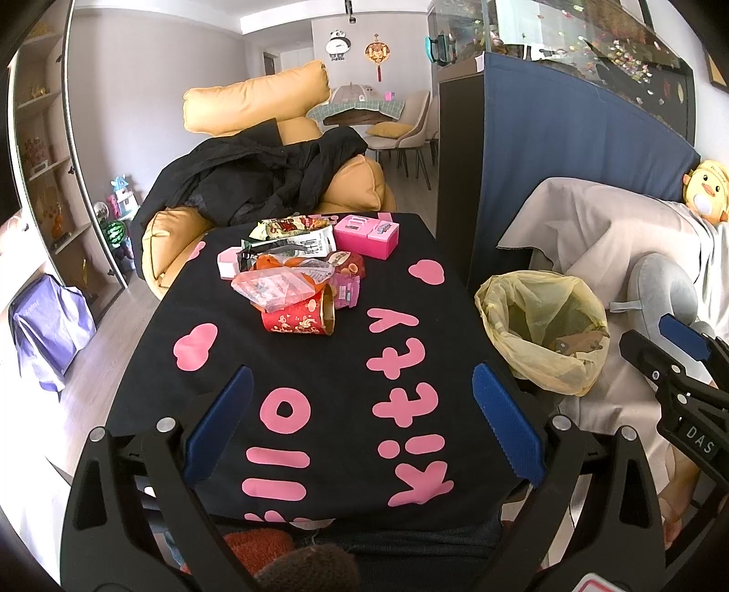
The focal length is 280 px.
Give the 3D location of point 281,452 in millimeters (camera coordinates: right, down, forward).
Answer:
(-79, 161, 237)

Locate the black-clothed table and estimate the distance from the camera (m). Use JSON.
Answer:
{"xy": [319, 392], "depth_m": 0.298}

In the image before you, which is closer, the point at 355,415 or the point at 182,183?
the point at 355,415

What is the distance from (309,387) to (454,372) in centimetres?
17.2

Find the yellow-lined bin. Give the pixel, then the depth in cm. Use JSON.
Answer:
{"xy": [542, 328], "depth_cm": 42.5}

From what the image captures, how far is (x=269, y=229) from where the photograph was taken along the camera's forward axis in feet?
1.564

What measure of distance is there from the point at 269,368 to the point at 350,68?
179.79 inches

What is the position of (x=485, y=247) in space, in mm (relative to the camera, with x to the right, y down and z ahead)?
(309, -109, 645)

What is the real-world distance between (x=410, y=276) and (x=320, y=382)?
0.243m

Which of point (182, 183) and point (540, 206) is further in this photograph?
point (182, 183)

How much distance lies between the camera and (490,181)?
21.25 inches

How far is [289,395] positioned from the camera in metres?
0.293

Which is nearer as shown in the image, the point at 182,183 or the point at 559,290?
the point at 559,290

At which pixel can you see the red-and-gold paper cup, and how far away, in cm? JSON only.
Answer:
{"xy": [299, 317], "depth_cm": 32.9}

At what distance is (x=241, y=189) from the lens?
2.212ft

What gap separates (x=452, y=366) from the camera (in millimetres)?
321

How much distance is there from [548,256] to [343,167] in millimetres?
565

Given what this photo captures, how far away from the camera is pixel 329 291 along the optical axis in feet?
1.193

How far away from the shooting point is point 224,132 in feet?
3.079

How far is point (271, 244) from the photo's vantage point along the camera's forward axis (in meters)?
0.452
